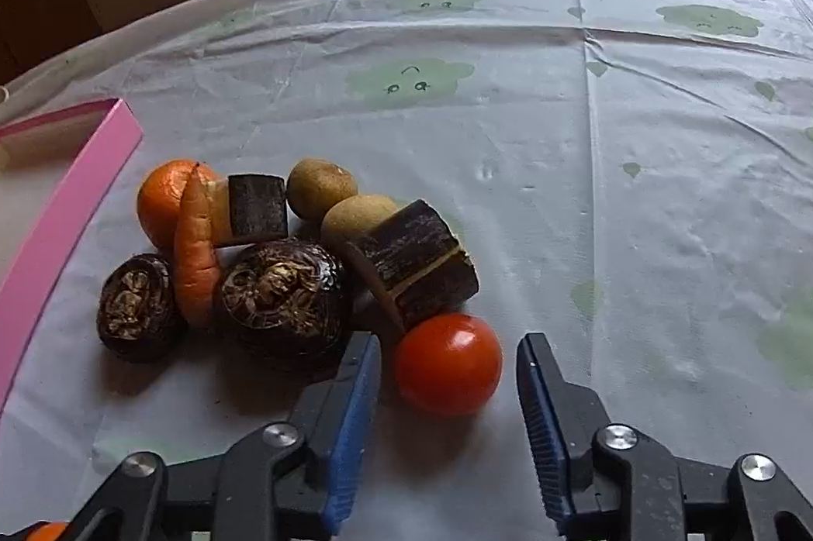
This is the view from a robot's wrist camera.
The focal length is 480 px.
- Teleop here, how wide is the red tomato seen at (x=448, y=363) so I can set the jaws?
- 0.028m
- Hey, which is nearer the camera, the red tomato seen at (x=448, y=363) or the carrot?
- the red tomato
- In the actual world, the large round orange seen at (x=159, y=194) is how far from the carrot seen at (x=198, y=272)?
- 0.044m
